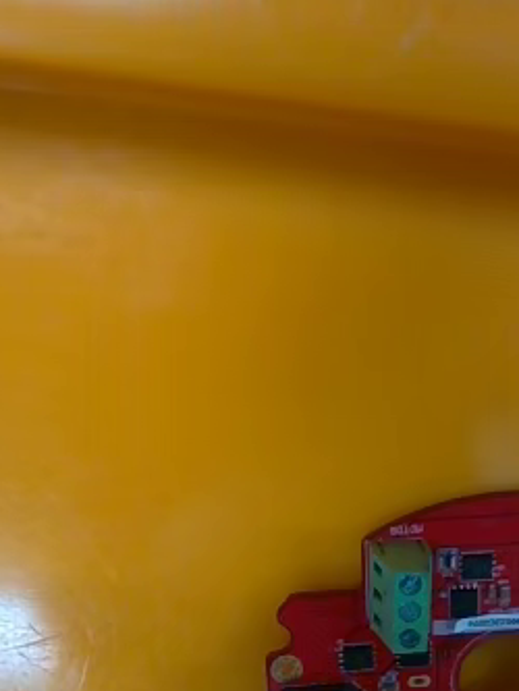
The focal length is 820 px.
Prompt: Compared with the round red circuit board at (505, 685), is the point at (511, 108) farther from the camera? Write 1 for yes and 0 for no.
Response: 0

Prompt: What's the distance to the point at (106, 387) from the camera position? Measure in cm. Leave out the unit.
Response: 13.9

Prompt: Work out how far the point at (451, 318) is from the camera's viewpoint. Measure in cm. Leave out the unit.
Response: 13.7

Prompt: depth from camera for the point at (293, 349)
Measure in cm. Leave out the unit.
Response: 13.8

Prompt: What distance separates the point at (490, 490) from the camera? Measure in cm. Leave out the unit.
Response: 14.8

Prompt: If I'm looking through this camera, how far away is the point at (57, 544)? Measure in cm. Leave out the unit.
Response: 14.8

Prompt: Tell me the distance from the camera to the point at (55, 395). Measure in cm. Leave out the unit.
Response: 14.0

